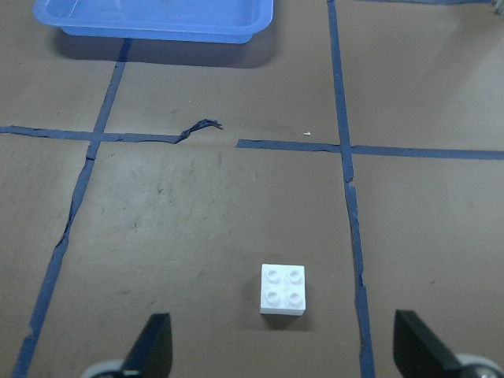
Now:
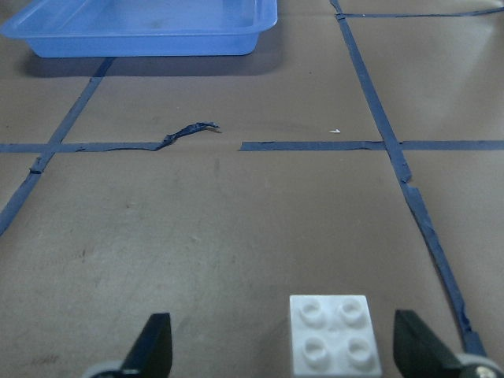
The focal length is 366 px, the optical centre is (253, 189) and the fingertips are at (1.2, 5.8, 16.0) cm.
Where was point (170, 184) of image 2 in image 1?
[187, 174]
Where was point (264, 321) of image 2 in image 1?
[247, 274]
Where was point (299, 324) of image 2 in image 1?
[266, 281]
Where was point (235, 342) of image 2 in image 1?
[230, 285]
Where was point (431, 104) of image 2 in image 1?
[384, 109]
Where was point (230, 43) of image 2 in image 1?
[231, 38]
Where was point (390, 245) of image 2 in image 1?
[328, 228]
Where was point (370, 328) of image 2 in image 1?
[303, 285]
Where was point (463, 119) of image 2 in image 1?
[404, 126]
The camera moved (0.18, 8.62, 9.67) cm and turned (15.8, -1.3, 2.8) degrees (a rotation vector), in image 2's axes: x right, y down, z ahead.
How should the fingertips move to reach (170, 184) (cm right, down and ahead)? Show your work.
Match in image 1: (187, 174)
Lens distortion: small
Corrected for the turn = (187, 174) rotated by (-15.8, 1.3, -2.8) degrees = (196, 280)
Shift in y = 280 - 184 = 96 px
Pixels from centre = 280 - 189 = 91 px
Depth = (focal length * move down - pixels from centre * move ahead) / shift = (366 * 8.62 - 91 * 9.67) / 96 = (3154.92 - 879.97) / 96 = 2274.95 / 96 = 23.7 cm
Right of the camera = (x - centre x) * depth / focal length = (170 - 253) * 23.7 / 366 = -5.4 cm
Down from the camera = (y - centre y) * depth / focal length = (184 - 189) * 23.7 / 366 = -0.3 cm
From the fingertips = (right, down, depth) - fingertips = (-5.4, -0.3, 23.7) - (1.2, 5.8, 16.0) = (-6.6, -6.1, 7.7) cm
Would the fingertips close on that exact spot? no
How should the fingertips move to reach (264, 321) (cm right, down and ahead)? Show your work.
Match in image 1: (247, 274)
Lens distortion: small
Corrected for the turn = (247, 274) rotated by (-15.8, 1.3, -2.8) degrees = (262, 391)
Shift in y = 391 - 321 = 70 px
Pixels from centre = 391 - 189 = 202 px
Depth = (focal length * move down - pixels from centre * move ahead) / shift = (366 * 8.62 - 202 * 9.67) / 70 = (3154.92 - 1953.34) / 70 = 1201.58 / 70 = 17.2 cm
Right of the camera = (x - centre x) * depth / focal length = (264 - 253) * 17.2 / 366 = 0.5 cm
Down from the camera = (y - centre y) * depth / focal length = (321 - 189) * 17.2 / 366 = 6.2 cm
From the fingertips = (right, down, depth) - fingertips = (0.5, 6.2, 17.2) - (1.2, 5.8, 16.0) = (-0.7, 0.4, 1.2) cm
Would the fingertips close on that exact spot? maybe
